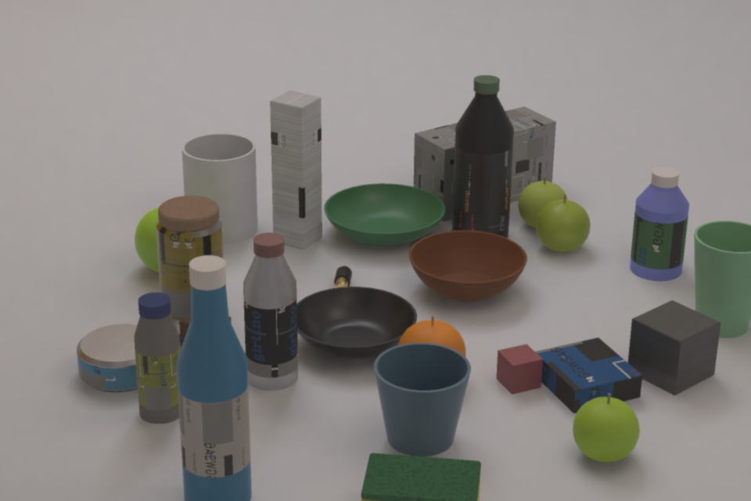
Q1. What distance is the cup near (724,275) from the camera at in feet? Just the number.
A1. 5.1

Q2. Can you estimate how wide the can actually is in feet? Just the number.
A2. 0.2

